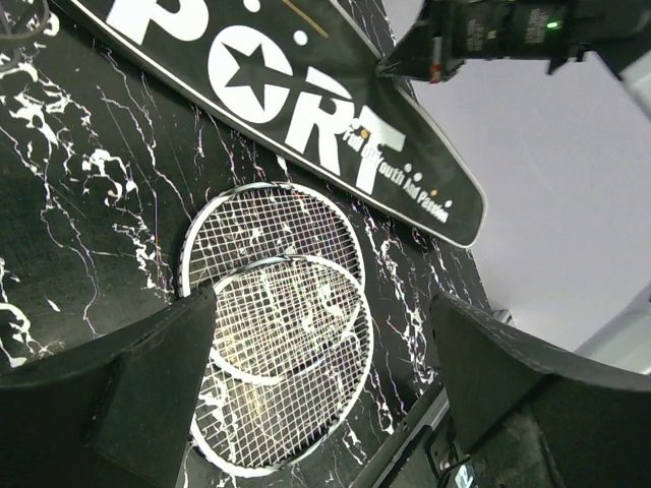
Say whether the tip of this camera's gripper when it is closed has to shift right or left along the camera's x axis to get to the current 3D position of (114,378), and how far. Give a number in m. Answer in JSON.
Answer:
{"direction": "left", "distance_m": 0.038}

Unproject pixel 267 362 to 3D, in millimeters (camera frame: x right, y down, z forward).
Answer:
(-57, 109, 377)

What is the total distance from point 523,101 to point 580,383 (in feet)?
2.45

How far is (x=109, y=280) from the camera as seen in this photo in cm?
29.6

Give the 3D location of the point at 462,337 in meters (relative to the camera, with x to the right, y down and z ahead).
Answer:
(0.039, 0.026, 0.115)

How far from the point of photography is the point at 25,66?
0.937ft

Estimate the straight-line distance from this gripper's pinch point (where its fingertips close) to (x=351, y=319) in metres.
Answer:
0.33

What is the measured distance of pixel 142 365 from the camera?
85 mm

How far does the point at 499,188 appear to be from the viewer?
2.485 ft

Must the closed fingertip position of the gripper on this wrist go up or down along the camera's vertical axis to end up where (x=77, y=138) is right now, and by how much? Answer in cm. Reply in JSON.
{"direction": "up", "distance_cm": 10.3}

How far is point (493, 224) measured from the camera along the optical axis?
0.79m

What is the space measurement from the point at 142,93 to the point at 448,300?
1.089ft

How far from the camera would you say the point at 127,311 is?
0.30m

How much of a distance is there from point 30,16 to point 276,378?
0.36 m

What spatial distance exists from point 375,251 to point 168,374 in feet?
1.48

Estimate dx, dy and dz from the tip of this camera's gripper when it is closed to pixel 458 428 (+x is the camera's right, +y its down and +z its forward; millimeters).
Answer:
(41, 35, -31)

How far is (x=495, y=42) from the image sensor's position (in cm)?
40.5

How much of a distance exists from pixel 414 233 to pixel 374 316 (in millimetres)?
175

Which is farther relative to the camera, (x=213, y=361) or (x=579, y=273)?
(x=579, y=273)

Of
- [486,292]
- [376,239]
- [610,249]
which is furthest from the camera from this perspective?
[486,292]

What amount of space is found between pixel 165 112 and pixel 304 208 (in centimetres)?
17.5

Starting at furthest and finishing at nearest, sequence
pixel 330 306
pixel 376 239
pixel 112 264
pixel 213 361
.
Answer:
pixel 376 239 > pixel 330 306 > pixel 213 361 > pixel 112 264

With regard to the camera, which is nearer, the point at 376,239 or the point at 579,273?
the point at 376,239

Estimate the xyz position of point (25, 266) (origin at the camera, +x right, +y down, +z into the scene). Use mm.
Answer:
(-200, 13, 261)

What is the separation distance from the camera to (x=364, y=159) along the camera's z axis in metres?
0.51

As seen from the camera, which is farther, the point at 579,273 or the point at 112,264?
the point at 579,273

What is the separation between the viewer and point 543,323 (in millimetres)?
791
